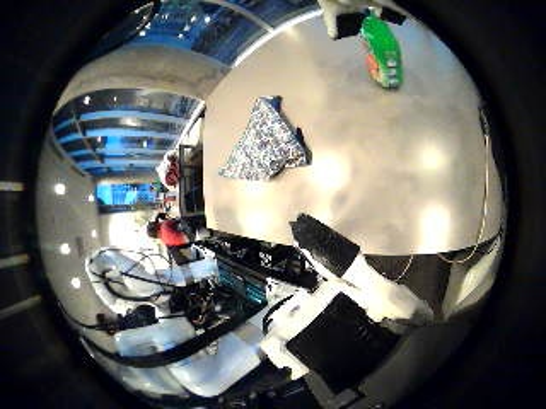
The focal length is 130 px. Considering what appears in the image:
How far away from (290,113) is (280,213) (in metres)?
0.29

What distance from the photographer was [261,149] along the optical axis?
344 mm

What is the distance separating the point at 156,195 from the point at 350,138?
255.06 inches

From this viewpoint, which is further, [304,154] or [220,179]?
[220,179]

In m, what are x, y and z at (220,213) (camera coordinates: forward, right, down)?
(0.601, -0.247, 0.060)

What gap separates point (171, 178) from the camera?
134.9 cm

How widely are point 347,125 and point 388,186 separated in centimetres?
15.8

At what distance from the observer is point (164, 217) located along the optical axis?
2.24m

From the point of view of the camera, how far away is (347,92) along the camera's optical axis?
0.22 m

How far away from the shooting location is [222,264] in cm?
52.2

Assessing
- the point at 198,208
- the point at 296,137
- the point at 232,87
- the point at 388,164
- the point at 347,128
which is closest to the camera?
the point at 388,164

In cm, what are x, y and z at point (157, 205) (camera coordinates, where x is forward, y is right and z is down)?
(446.1, -498.0, 16.7)

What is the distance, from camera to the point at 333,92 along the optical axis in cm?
24.1

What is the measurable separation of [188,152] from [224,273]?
2704 mm

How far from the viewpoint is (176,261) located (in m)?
0.71

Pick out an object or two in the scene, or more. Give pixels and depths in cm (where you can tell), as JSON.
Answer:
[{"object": "green spray bottle", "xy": [381, 53]}, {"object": "pale table", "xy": [384, 171], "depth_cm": 19.7}, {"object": "cloth", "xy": [265, 140], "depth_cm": 33.9}]

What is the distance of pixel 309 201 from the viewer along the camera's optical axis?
1.017 feet

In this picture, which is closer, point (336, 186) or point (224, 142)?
point (336, 186)
